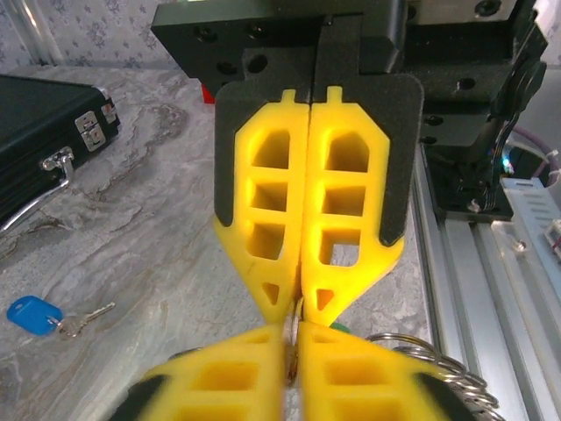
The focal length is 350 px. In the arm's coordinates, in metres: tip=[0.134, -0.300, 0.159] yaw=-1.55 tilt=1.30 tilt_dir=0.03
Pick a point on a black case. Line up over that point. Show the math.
Black case: pixel (49, 117)
Going straight down, the gripper lands: below the image
Error right in the image ≈ -0.249 m
Error up in the image ≈ 0.281 m
Image right, in the arm's axes = (cos(yaw), sin(yaw)) = (cos(-1.55), sin(-1.55)) = (0.021, -1.000)
Image up, in the arm's axes = (-sin(yaw), cos(yaw)) = (1.000, 0.021)
Move = error right · image right + error up · image up = -0.249 · (0.021, -1.000) + 0.281 · (1.000, 0.021) = (0.276, 0.255) m
Target = tip + move = (0.134, -0.300) + (0.276, 0.255) = (0.410, -0.045) m
Distance to move = √(0.276² + 0.255²) = 0.376 m
Lined up before moving (within 0.02 m)? 0.376 ≥ 0.02, so no
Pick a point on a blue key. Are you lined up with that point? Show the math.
Blue key: pixel (31, 313)
Going straight down, the gripper lands: below the image
Error right in the image ≈ -0.199 m
Error up in the image ≈ 0.095 m
Image right, in the arm's axes = (cos(yaw), sin(yaw)) = (cos(-1.55), sin(-1.55)) = (0.021, -1.000)
Image up, in the arm's axes = (-sin(yaw), cos(yaw)) = (1.000, 0.021)
Move = error right · image right + error up · image up = -0.199 · (0.021, -1.000) + 0.095 · (1.000, 0.021) = (0.091, 0.201) m
Target = tip + move = (0.134, -0.300) + (0.091, 0.201) = (0.225, -0.099) m
Distance to move = √(0.091² + 0.201²) = 0.221 m
Lined up (within 0.02 m)? 0.221 ≥ 0.02, so no
